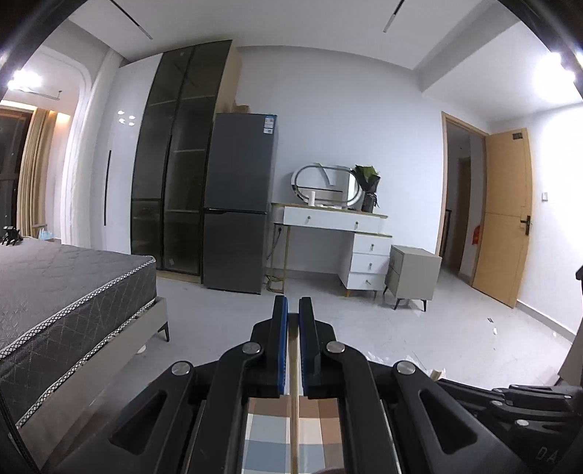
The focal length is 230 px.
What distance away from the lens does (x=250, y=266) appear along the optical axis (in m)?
1.718

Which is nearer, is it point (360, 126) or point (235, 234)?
point (235, 234)

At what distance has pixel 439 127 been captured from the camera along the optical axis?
6.501ft

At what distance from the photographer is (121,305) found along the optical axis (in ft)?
2.056

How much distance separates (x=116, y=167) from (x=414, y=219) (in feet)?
10.107

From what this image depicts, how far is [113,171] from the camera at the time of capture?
164.6 cm

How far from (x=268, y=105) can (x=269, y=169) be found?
91.2 centimetres

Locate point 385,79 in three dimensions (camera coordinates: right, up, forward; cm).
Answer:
(104.0, 176.6, 190.6)

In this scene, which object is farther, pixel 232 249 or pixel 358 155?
pixel 358 155

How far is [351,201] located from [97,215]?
2.613m

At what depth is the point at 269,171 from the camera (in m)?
1.593

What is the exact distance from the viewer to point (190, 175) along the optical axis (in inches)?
66.36

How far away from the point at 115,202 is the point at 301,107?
2.055 metres

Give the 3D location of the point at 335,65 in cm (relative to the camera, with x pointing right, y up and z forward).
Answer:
(47.1, 186.0, 189.5)

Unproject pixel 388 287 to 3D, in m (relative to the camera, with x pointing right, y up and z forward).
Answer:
(0.830, -0.421, 1.771)

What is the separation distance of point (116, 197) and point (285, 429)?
2.313 meters

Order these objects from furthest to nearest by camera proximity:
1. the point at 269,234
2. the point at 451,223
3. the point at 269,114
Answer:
the point at 451,223, the point at 269,234, the point at 269,114

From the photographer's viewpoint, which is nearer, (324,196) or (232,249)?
(232,249)

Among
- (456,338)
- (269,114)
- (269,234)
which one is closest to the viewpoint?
(456,338)

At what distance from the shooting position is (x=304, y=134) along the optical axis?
2.026m

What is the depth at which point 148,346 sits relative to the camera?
0.875 metres

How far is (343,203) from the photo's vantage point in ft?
6.856

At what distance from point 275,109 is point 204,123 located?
0.740 meters
